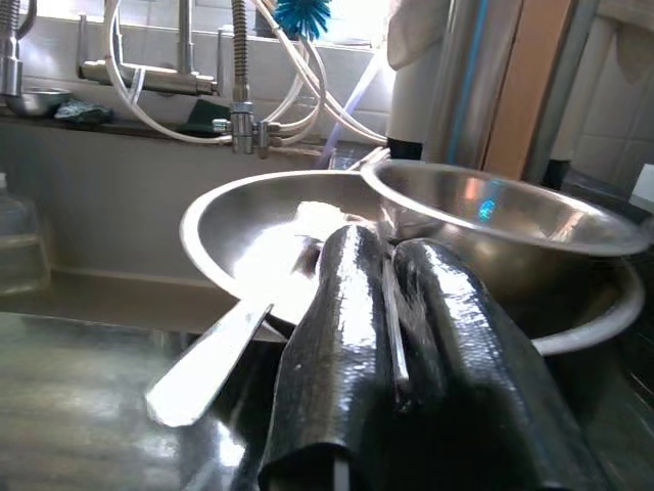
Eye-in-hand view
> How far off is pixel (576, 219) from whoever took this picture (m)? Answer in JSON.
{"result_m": 0.201}
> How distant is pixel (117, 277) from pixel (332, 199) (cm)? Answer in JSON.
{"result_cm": 49.7}
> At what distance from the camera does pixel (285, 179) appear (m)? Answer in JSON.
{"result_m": 0.241}
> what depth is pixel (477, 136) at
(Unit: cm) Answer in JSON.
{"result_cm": 34.3}
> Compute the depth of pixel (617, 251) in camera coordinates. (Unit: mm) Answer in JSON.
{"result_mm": 147}
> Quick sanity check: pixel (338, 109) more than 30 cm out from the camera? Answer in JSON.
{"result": true}
